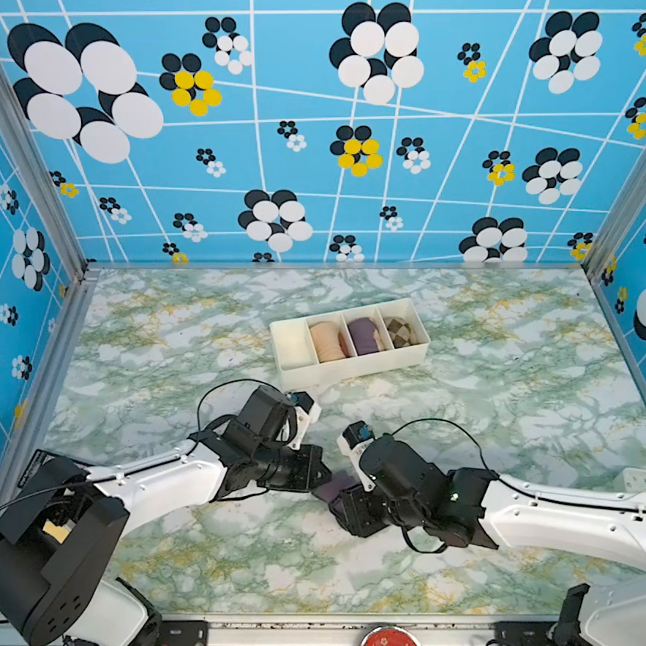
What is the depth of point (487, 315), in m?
1.129
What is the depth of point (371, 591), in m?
0.804
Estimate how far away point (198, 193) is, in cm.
111.5
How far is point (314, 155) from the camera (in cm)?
105.7
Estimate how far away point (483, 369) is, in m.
1.052
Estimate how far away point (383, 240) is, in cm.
122.1
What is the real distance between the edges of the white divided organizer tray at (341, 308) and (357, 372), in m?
0.134
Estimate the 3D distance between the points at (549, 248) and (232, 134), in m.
0.749
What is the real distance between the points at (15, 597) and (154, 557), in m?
0.429
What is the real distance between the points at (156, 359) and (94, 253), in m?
0.356
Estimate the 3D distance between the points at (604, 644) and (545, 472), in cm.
33.0
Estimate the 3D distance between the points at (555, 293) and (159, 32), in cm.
93.4
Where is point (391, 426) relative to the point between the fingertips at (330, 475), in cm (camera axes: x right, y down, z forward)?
11.6, -5.5, 11.2
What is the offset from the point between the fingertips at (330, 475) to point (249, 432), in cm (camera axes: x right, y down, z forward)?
-11.5, -10.3, -15.7
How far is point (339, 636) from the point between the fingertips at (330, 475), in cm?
22.7
